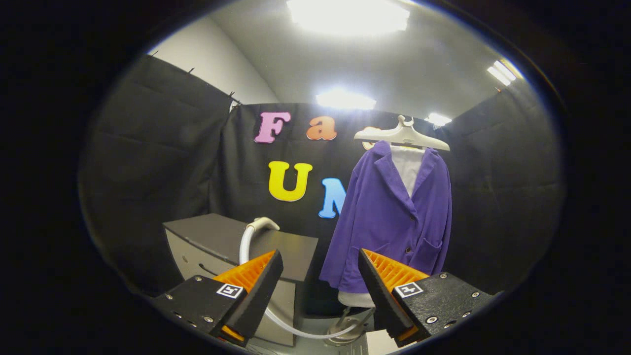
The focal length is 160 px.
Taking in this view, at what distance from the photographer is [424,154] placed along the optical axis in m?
0.474

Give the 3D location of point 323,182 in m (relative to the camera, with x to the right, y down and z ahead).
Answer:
(0.025, -0.011, 1.146)

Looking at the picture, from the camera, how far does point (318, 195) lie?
1141 millimetres

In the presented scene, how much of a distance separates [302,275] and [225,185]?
96.8 cm

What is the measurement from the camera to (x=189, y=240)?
35.3 centimetres

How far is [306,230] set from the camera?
1.109 meters

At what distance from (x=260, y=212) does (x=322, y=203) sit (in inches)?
17.68

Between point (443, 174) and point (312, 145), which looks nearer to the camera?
point (443, 174)

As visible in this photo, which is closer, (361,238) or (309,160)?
(361,238)

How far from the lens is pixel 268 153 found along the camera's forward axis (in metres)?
1.150

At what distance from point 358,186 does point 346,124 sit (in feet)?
2.880

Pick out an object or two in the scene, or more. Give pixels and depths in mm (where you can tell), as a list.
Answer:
- cabinet [197,256]: 304 mm
- purple jacket [392,222]: 461 mm
- white hanger [402,135]
- white shirt [408,166]: 491 mm

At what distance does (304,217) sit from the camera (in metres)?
1.122

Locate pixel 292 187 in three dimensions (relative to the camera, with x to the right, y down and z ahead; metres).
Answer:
(-0.200, 0.026, 1.146)

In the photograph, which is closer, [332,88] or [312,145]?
[312,145]

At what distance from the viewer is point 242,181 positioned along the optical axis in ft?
3.504

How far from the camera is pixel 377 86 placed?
2028 millimetres

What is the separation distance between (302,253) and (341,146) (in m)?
0.945
